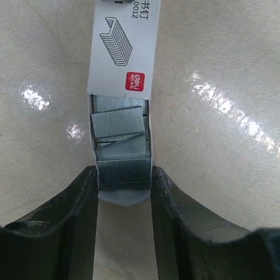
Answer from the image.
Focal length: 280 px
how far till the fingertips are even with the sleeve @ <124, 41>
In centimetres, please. 3.4
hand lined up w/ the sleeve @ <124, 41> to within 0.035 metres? no
